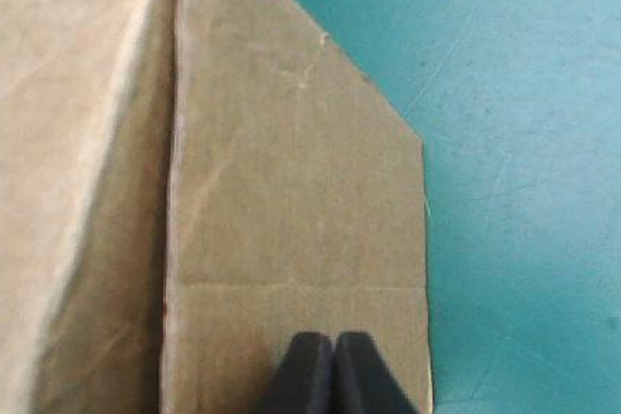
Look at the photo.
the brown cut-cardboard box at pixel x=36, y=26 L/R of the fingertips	left
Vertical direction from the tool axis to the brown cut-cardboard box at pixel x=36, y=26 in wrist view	up
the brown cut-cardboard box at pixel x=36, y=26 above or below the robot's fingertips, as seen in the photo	above
